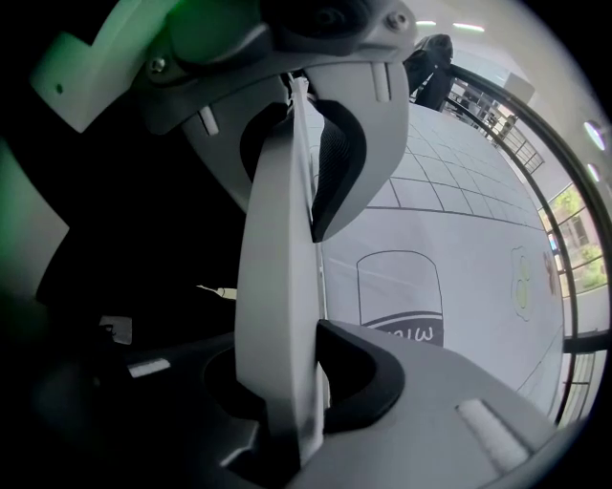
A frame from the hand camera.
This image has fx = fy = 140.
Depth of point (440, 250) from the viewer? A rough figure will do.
123 mm
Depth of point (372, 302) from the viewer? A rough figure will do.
113 mm
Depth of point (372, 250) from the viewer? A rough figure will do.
130 mm
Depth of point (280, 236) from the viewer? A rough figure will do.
57 mm
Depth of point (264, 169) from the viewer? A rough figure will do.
72 mm
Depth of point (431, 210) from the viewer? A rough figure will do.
141 mm
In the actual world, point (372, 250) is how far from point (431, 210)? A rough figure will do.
104 mm
